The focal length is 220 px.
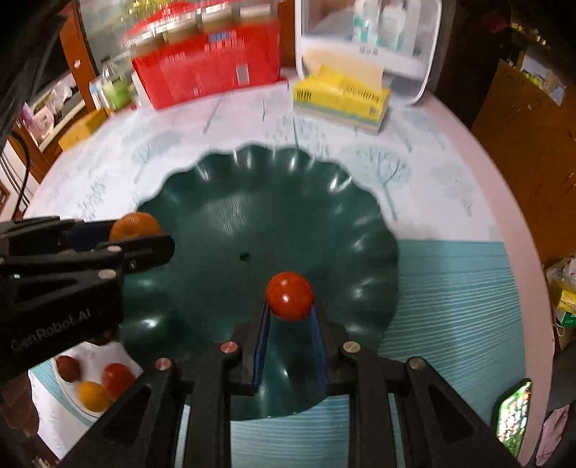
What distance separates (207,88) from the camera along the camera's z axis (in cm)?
33.0

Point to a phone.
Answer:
(513, 413)

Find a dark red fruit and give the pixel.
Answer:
[67, 367]

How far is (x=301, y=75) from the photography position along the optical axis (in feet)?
1.047

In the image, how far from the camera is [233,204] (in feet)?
0.662

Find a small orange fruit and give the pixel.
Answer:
(91, 394)

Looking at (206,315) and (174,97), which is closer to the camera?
(206,315)

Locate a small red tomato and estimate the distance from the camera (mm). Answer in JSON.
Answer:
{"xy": [289, 295], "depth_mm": 106}

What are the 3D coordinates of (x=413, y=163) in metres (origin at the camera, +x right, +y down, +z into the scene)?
(0.163, -0.110, 0.238)

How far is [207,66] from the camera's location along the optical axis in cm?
28.3

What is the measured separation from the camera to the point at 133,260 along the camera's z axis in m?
0.088

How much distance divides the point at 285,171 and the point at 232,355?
0.586ft

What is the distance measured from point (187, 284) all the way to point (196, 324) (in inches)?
1.35

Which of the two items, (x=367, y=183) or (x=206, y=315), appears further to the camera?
(x=367, y=183)

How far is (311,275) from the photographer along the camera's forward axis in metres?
0.165

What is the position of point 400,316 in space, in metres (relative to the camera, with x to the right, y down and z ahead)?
(0.089, 0.055, 0.155)

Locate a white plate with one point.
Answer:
[68,396]

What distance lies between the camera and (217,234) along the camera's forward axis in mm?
187

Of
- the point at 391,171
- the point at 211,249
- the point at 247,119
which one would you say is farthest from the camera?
the point at 247,119

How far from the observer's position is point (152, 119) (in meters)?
0.333

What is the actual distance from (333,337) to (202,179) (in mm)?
195

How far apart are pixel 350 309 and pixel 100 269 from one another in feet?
0.477
